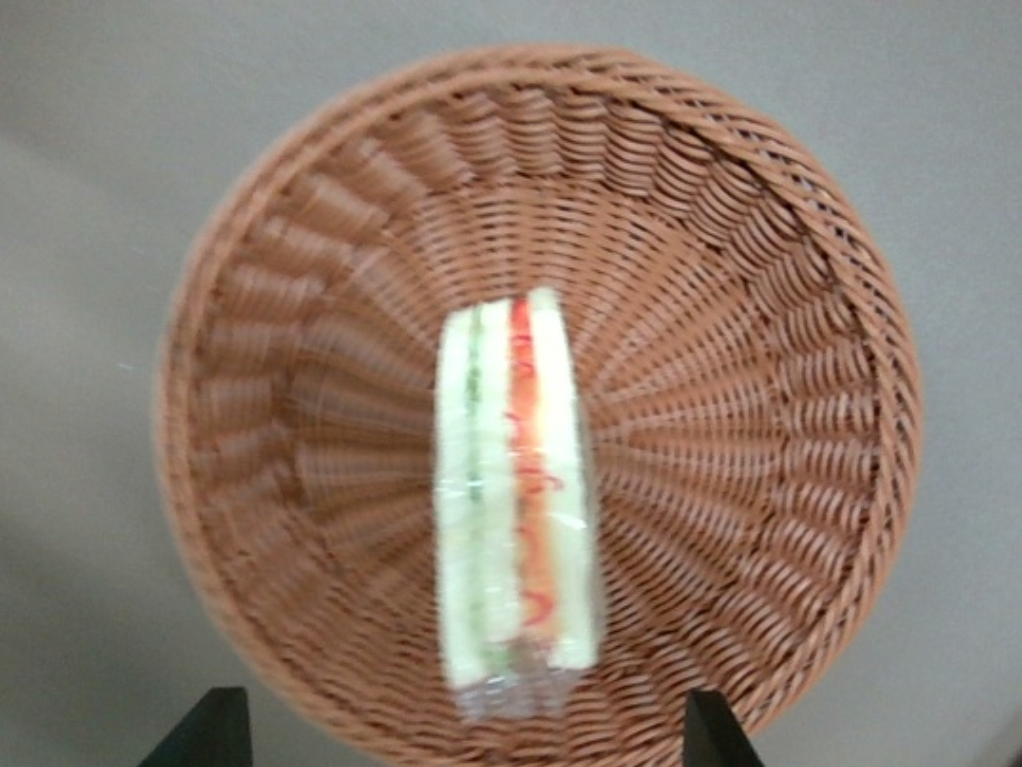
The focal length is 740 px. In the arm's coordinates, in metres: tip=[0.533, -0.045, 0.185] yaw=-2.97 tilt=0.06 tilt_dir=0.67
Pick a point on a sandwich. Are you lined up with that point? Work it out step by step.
Sandwich: at (515, 509)
Spot straight below the gripper: (498, 596)
Error right in the picture ≈ 0.004 m
Error up in the picture ≈ 0.023 m
Picture right, in the arm's axes = (cos(yaw), sin(yaw)) = (cos(-2.97), sin(-2.97)) = (-0.985, -0.171)
Picture up, in the arm's axes = (-sin(yaw), cos(yaw)) = (0.171, -0.985)
Move = error right × picture right + error up × picture up = 0.004 × (-0.985, -0.171) + 0.023 × (0.171, -0.985) = (0.000, -0.023) m
Goal = tip + move = (0.533, -0.045) + (0.000, -0.023) = (0.533, -0.068) m
Distance to move = √(0.000² + (-0.023)²) = 0.023 m
Lined up (within 0.02 m)? 0.023 ≥ 0.02, so no
